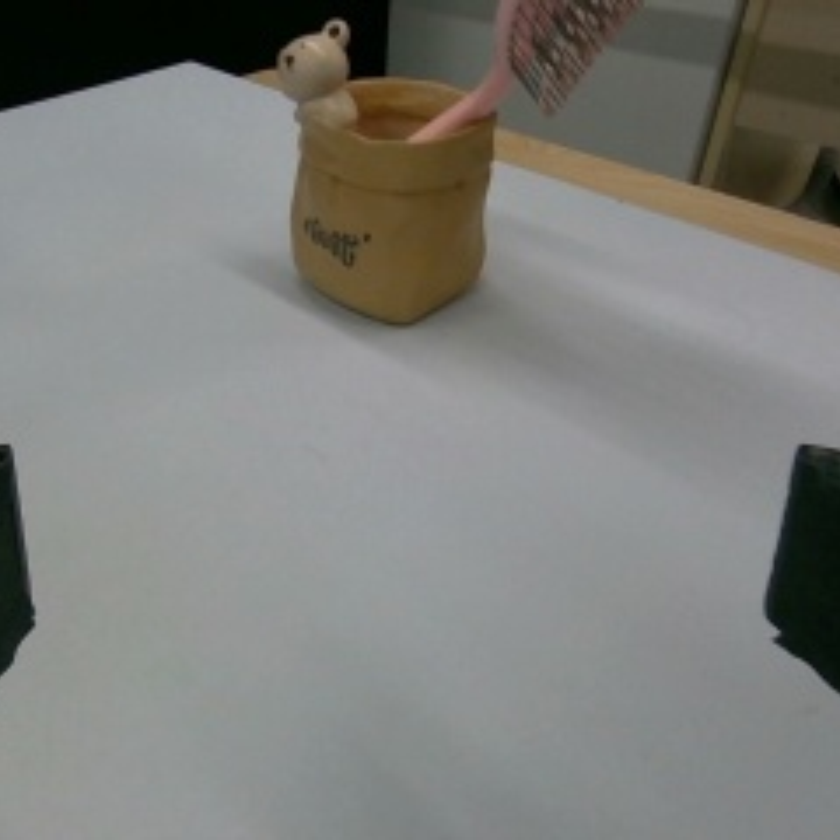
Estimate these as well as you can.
- Planning a pinch grasp: is the holder seen at (393, 201) narrower than the 7 inches finger gap?
- Yes
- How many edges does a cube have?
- A cube has twelve edges.
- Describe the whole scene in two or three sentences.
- A tan, sack-like pot with a small bear figure on its rim stands on a pale tabletop, with a pink brush sticking out of it. Dark gripper fingers show at the left and right edges. The background has a black area, a grey panel and a wooden edge along the table.
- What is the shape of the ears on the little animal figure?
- The ears are small and round.
- I'm wondering how far the holder seen at (393, 201) is from the pink brush seen at (540, 54).
- ~2.7 inches
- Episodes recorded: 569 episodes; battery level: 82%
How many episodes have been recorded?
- 569 episodes
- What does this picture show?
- It shows a light-coloured table with a tan pot holding a pink brush, seen from between two dark gripper fingers.
